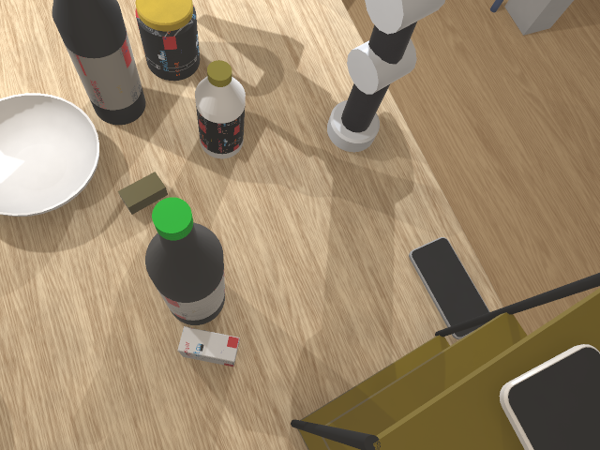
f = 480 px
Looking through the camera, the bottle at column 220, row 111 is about 618 millimetres away.
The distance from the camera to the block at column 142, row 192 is 665 millimetres.
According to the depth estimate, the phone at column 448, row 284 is 698 millimetres from the camera.
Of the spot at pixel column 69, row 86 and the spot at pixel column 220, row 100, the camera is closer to the spot at pixel column 220, row 100.
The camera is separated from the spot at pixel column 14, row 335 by 604 millimetres.
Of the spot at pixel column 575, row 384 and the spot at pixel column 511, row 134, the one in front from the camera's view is the spot at pixel column 575, row 384.
